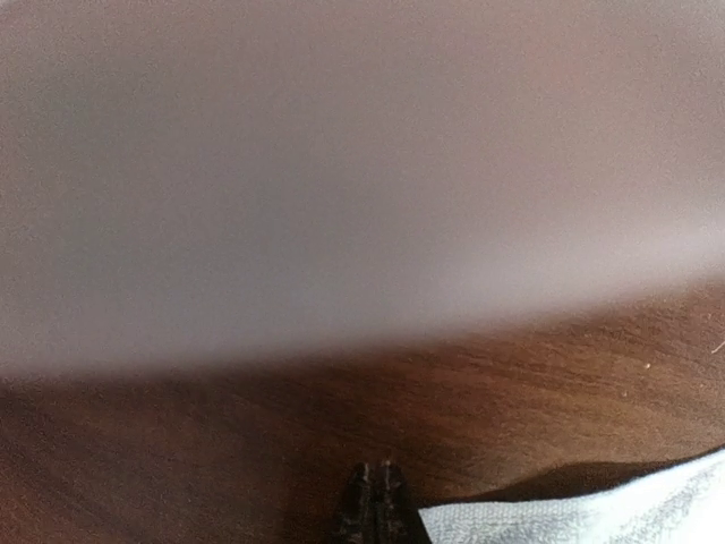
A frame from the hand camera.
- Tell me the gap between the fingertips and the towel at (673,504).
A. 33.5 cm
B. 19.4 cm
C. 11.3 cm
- C
